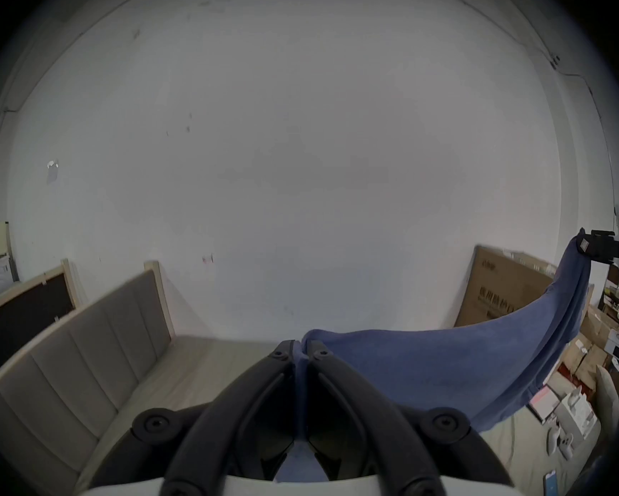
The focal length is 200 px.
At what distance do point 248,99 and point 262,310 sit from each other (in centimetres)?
86.3

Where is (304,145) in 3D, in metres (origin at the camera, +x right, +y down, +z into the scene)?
(-0.015, -0.374, 0.687)

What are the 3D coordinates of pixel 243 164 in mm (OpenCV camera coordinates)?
(-241, -311, 690)

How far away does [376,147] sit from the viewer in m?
0.697

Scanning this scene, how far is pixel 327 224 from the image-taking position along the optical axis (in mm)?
758

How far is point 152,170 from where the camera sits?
0.657m

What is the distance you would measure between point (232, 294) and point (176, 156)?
0.629 m

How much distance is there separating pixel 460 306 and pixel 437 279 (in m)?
0.286

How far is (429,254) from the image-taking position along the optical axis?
0.812 m

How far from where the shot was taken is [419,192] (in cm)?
74.5

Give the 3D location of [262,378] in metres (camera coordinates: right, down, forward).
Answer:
(-0.018, 0.052, 0.069)

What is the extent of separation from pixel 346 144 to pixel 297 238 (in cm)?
40.2

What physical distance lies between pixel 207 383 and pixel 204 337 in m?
0.309

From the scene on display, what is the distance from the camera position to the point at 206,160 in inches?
26.51

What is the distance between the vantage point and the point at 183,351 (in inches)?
27.63

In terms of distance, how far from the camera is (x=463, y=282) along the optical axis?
33.96 inches

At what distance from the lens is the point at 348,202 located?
74.3cm

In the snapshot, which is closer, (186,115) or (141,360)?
(141,360)

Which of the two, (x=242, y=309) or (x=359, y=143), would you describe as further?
(x=242, y=309)

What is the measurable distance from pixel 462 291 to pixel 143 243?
1.605 meters

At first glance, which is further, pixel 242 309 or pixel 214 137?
pixel 242 309
